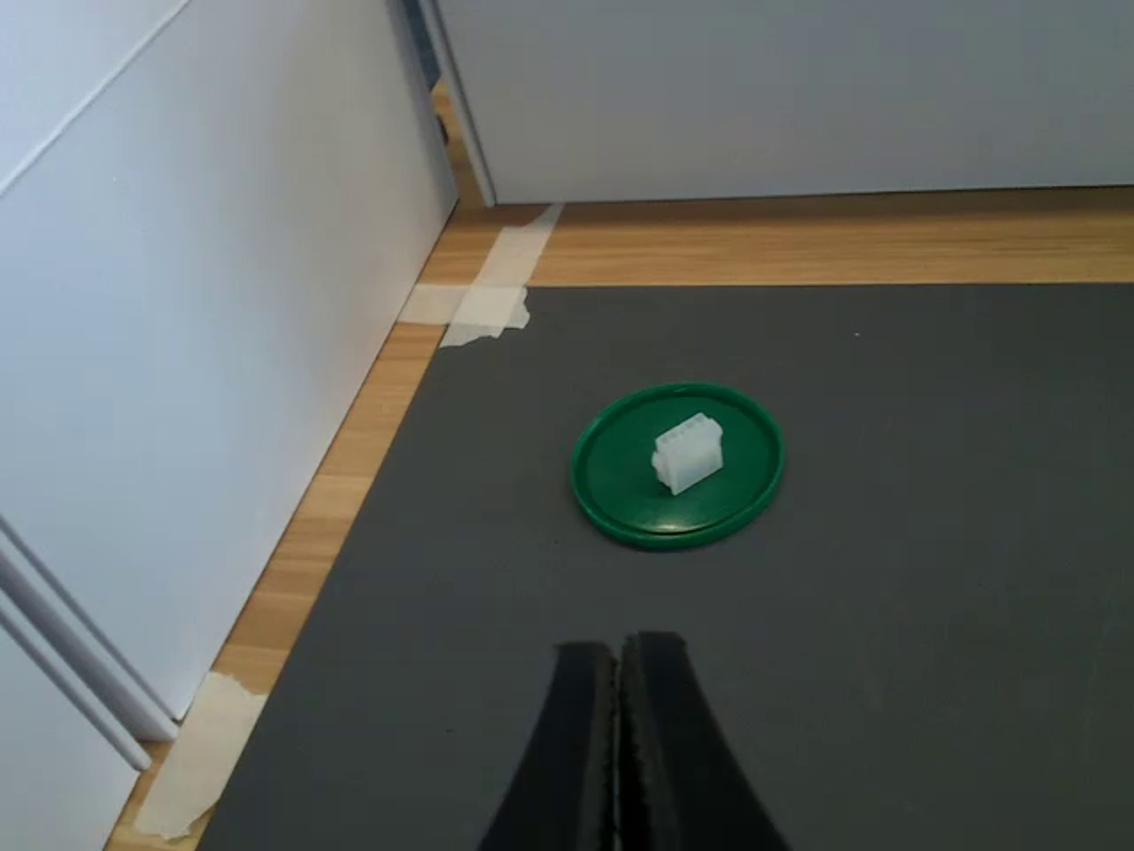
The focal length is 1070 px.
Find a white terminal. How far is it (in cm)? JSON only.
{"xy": [688, 452], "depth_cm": 42.5}
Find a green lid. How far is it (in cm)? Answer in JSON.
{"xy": [612, 490], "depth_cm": 43.7}
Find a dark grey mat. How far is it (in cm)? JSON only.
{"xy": [922, 585], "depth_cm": 38.4}
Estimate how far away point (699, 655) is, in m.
0.382
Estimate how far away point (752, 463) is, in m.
0.431
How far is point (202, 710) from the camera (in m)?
0.411
